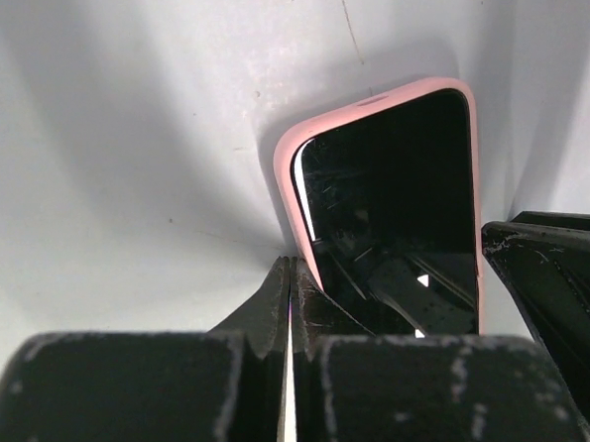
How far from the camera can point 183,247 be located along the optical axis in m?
0.137

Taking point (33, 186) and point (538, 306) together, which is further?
point (538, 306)

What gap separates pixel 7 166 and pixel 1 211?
14 millimetres

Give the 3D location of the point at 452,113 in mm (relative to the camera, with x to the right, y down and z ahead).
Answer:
(54, -37, 133)

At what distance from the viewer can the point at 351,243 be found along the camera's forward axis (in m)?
0.138

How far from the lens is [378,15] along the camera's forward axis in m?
0.125

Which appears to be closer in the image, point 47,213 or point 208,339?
point 208,339

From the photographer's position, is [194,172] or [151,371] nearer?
[151,371]

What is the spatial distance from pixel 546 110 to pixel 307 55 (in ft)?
0.360

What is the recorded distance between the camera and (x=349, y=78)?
0.429 ft

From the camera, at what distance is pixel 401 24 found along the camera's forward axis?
0.423ft

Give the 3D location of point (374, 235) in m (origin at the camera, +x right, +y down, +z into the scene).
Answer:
(0.028, 0.005, 0.140)

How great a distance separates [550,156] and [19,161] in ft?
0.673

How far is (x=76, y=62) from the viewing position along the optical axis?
4.15 inches

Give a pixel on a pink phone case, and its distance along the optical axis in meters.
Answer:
[285, 160], 0.121 meters

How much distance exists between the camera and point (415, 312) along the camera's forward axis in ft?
0.512

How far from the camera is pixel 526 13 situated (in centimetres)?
14.1

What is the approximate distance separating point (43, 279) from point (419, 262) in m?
0.133
